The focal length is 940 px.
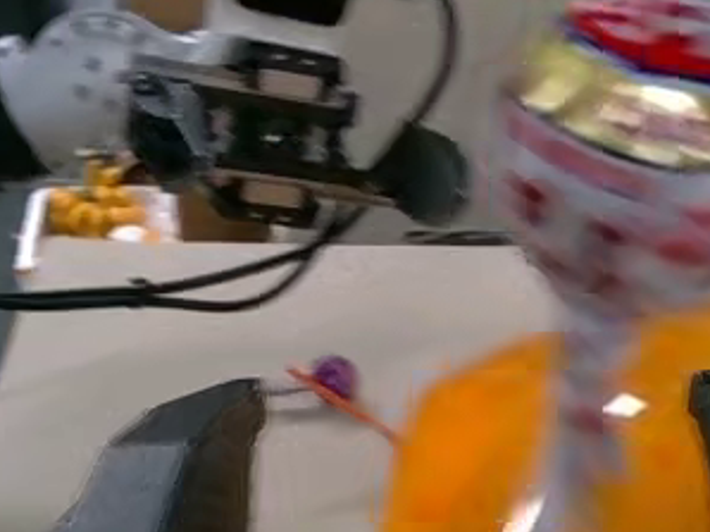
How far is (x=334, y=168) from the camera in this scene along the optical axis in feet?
1.112

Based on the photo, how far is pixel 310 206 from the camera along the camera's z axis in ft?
1.132

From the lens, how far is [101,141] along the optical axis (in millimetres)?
399

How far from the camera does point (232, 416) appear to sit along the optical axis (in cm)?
8.8

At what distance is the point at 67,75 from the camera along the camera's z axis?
1.277 ft

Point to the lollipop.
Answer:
[654,153]
